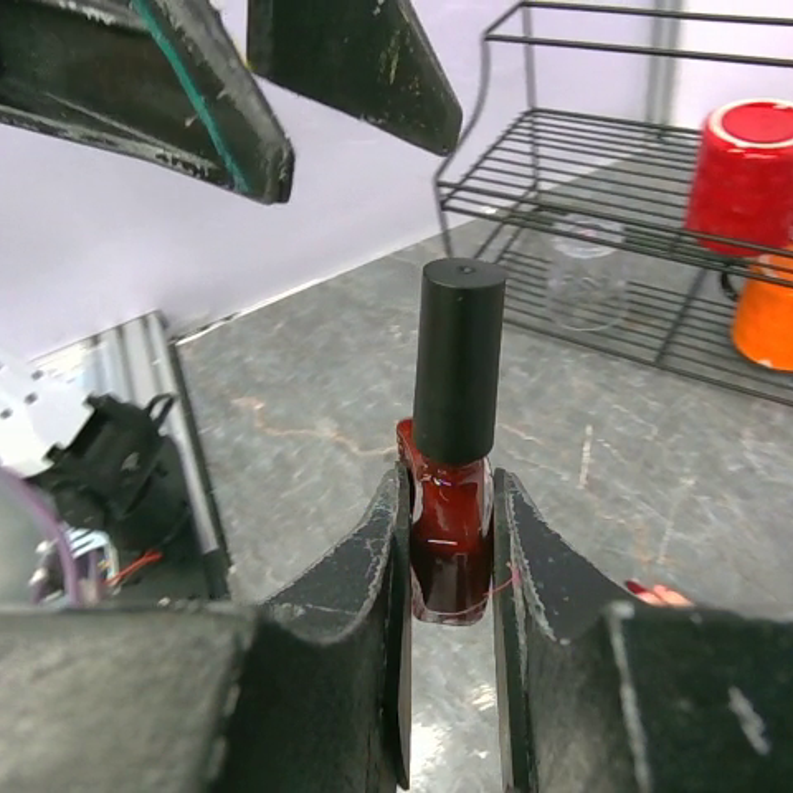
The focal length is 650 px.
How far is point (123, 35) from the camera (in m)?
0.12
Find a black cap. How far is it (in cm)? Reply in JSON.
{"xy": [463, 289], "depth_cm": 10.4}
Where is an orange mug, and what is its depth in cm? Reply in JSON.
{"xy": [787, 326], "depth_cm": 54.8}
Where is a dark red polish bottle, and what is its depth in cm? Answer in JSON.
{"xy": [448, 436], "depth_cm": 11.8}
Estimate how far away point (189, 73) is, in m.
0.12
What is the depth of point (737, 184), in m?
0.46
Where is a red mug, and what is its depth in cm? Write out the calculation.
Pixel: (760, 144)
Edge pixels: (766, 245), (787, 101)
Size in the image = √((787 − 766)² + (245 − 101)²) = 146 px
Real size ≈ 10.2 cm
Distance = focal length × real size ÷ size in the image = 650 × 10.2 ÷ 146 = 45.4 cm
